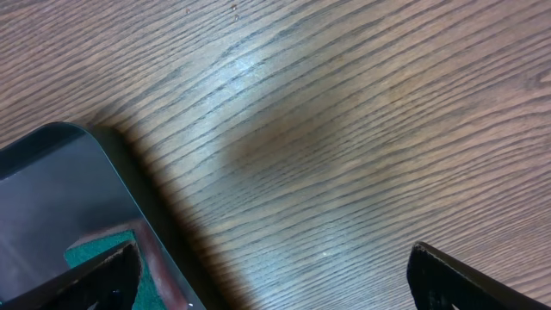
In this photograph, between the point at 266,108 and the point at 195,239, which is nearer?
the point at 266,108

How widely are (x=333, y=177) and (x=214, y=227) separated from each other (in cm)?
10.5

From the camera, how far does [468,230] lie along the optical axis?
235 millimetres

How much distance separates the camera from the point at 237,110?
210mm

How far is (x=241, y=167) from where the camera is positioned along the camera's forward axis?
0.719 ft

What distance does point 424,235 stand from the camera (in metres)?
0.235

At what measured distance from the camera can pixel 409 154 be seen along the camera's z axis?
0.719 ft

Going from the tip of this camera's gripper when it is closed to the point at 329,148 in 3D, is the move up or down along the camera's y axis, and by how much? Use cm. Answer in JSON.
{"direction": "up", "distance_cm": 3.9}

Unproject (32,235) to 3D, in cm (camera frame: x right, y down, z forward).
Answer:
(-19.6, 6.6, 22.5)

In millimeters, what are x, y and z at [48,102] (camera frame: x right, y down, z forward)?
(-167, -38, 206)

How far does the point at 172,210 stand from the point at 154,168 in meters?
0.037

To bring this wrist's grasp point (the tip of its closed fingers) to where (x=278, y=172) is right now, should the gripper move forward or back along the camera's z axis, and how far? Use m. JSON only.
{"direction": "forward", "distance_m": 0.126}

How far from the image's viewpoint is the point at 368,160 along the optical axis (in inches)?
8.65

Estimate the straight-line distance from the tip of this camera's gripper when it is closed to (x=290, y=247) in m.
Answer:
0.148

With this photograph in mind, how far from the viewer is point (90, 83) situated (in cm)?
20.4

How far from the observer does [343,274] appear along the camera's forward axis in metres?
0.241

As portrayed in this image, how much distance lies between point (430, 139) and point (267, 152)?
0.127m

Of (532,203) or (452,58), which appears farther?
(532,203)

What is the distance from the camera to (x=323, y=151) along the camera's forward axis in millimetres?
218

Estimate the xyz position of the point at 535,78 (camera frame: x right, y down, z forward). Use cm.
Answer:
(19.8, -5.6, 20.8)

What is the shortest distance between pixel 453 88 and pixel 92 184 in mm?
287

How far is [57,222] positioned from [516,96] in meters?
0.373

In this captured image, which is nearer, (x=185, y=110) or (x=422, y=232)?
(x=185, y=110)

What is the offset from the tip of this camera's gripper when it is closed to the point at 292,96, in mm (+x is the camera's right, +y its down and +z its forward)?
(15, -78, 113)

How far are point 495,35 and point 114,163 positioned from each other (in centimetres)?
28.1
